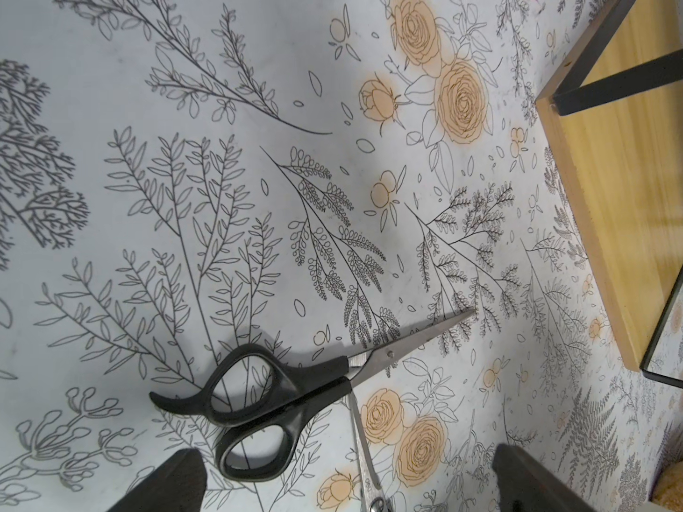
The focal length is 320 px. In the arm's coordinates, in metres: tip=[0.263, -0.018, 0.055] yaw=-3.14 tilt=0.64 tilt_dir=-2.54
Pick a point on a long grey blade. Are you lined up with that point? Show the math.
Long grey blade: at (388, 354)
Spot straight below the gripper: (291, 403)
Error right in the picture ≈ 0.051 m
Error up in the picture ≈ 0.010 m
Picture right, in the arm's axes = (cos(yaw), sin(yaw)) = (cos(-3.14), sin(-3.14)) = (-1.000, -0.002)
Picture up, in the arm's axes = (-sin(yaw), cos(yaw)) = (0.002, -1.000)
Move = error right × picture right + error up × picture up = 0.051 × (-1.000, -0.002) + 0.010 × (0.002, -1.000) = (-0.051, -0.010) m
New position = tip + move = (0.263, -0.018) + (-0.051, -0.010) = (0.212, -0.028) m
Length of the move = √((-0.051)² + (-0.010)²) = 0.052 m
Lined up (within 0.02 m)? 0.052 ≥ 0.02, so no
